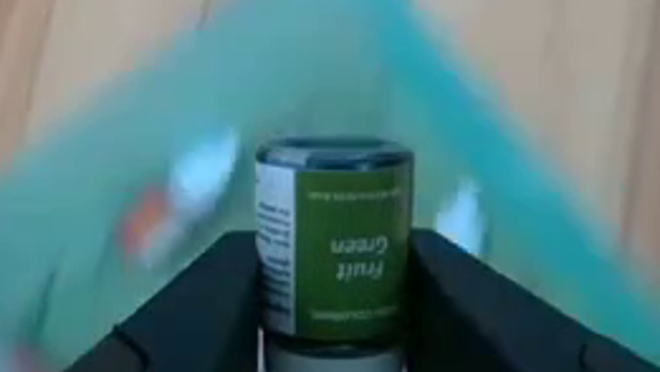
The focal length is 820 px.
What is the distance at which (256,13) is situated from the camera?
0.222 meters

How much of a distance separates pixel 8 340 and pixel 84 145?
0.071 meters

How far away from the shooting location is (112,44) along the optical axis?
0.965 ft

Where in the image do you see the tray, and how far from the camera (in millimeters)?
[77, 211], 279 millimeters

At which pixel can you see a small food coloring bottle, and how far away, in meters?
(335,236), 0.091 meters

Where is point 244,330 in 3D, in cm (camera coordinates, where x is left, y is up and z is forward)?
(0.9, -1.4, 8.3)

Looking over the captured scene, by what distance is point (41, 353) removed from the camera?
0.889ft

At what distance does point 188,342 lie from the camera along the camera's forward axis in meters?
0.073

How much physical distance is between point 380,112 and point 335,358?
0.181 m

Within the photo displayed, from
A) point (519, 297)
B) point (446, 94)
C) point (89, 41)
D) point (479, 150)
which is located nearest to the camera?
point (519, 297)

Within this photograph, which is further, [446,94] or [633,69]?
[633,69]

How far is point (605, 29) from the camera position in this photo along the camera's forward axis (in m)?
0.264

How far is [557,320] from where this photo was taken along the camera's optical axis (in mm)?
80

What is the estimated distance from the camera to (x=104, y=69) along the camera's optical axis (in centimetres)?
29.2

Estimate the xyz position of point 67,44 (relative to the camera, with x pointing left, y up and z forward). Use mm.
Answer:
(99, 53, 297)

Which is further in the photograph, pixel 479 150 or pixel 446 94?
pixel 479 150

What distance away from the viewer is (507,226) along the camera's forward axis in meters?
0.252

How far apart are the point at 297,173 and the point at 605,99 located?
19.2 cm

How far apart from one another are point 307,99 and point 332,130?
13 mm
